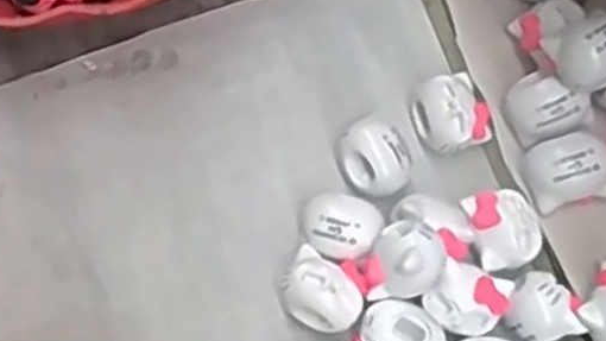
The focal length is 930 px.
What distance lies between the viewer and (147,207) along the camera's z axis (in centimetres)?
29.8

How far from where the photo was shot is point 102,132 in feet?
0.993

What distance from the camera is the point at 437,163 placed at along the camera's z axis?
0.324 m

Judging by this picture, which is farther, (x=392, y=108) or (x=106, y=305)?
(x=392, y=108)

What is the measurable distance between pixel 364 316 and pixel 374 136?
0.057m

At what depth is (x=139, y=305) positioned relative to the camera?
0.290 m

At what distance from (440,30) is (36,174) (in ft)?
0.495

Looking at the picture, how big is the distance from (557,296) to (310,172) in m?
0.085

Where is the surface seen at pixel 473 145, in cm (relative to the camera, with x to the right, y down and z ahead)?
(5.7, -0.9, 32.3)

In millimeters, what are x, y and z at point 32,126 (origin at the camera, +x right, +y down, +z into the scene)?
(-89, -14, 299)

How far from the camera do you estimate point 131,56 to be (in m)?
0.312

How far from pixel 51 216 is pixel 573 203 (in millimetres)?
168

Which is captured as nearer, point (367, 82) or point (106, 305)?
point (106, 305)

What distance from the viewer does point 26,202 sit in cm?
29.2

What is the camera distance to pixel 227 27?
0.323m

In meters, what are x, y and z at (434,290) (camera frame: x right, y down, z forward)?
(0.040, 0.037, 0.295)

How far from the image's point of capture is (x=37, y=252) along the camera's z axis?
28.9cm

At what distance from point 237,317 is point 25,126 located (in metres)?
0.093

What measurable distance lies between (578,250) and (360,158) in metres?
0.075

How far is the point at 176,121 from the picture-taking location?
30.9 cm

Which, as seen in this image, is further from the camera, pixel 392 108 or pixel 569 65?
pixel 392 108
